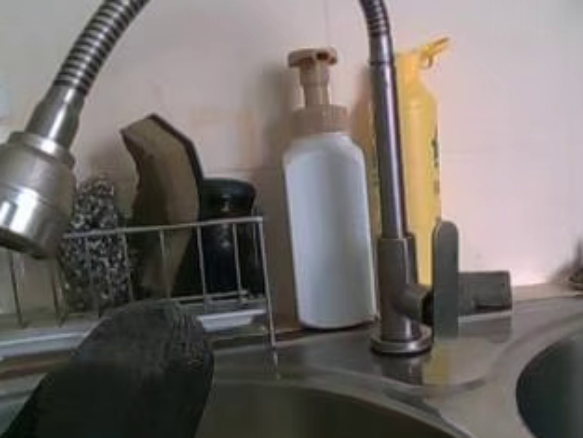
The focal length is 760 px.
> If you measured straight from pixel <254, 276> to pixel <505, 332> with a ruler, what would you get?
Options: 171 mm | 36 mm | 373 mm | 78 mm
171 mm
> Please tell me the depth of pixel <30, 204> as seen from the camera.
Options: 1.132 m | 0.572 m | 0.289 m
0.289 m
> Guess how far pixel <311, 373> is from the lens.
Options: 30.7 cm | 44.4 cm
44.4 cm
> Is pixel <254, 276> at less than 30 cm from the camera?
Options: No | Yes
No
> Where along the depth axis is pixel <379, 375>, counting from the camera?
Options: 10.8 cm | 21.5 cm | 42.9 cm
42.9 cm
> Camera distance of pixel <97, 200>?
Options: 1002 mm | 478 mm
478 mm
